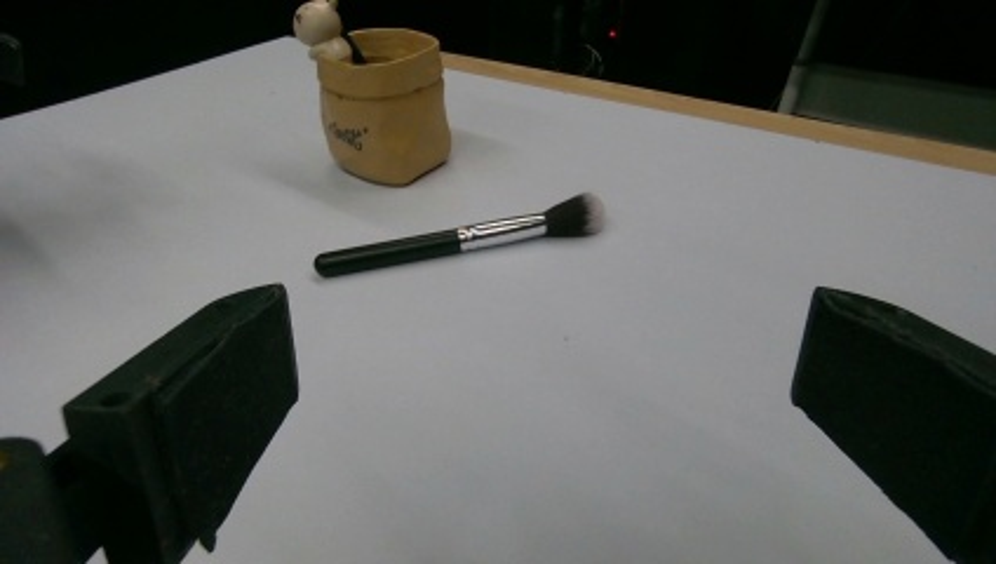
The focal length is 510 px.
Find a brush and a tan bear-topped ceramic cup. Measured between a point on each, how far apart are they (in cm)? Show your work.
Brush: pixel (576, 217), depth ≈ 26.4 cm
Tan bear-topped ceramic cup: pixel (386, 123), depth ≈ 30.0 cm
Gap in the image plane ≈ 12.2 cm
Depth gap = 30.0 − 26.4 = 3.6 cm
Straight-line distance = √(gap in the image plane² + depth gap²) = √(12.2² + 3.6²) = 12.7 cm
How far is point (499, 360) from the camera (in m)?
0.211
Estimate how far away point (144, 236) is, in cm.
29.6
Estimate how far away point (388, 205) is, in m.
0.310
